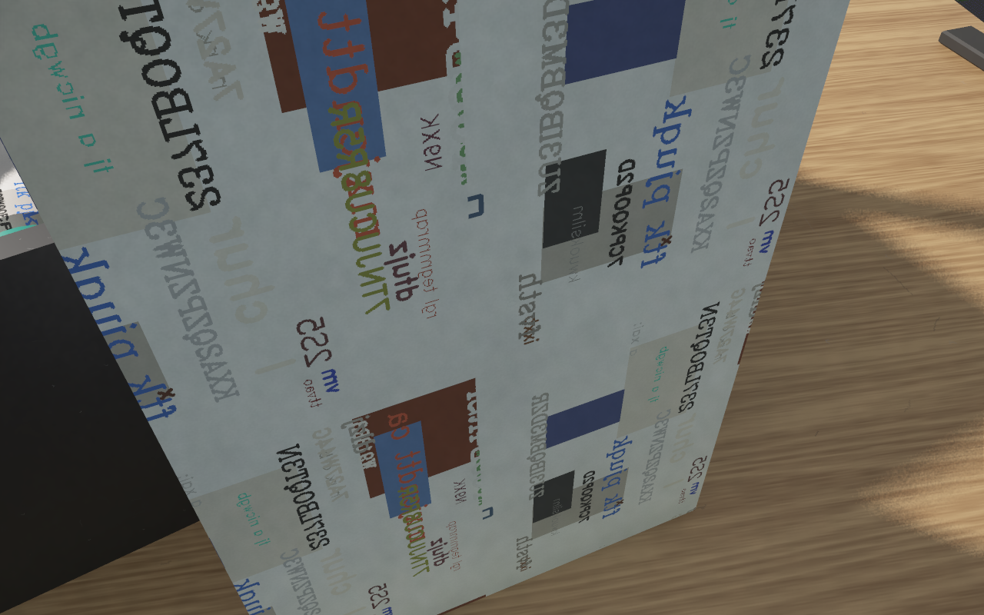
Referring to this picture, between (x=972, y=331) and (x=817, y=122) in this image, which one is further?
(x=817, y=122)

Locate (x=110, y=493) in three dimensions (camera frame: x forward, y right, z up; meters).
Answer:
(0.335, -0.160, -0.078)

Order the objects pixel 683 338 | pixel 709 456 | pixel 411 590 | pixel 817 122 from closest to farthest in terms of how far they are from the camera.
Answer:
pixel 683 338
pixel 411 590
pixel 709 456
pixel 817 122

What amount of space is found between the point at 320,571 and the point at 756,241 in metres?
0.185

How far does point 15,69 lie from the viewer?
0.137m

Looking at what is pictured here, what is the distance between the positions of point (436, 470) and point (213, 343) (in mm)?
100

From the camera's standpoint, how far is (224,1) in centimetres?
14.3

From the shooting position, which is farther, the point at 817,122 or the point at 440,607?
the point at 817,122

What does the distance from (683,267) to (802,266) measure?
27.9 cm

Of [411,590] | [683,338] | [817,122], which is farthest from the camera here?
[817,122]

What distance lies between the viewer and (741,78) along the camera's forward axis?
0.675 feet

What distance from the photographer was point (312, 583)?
283 millimetres

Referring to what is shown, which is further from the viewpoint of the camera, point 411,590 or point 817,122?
point 817,122

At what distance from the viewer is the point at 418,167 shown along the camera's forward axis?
0.603ft

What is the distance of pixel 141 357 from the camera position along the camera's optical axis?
188mm

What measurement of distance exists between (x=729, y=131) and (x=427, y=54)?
0.093 meters

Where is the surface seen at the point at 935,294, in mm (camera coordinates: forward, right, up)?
(475, 263, 8)

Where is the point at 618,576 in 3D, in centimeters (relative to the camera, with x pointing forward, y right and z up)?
(35.2, 5.6, -11.9)

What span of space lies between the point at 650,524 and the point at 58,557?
0.259m

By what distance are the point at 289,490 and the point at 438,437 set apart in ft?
0.159

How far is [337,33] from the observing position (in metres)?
0.155

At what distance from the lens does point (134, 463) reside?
1.089 feet

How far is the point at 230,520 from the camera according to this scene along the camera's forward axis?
0.241 meters
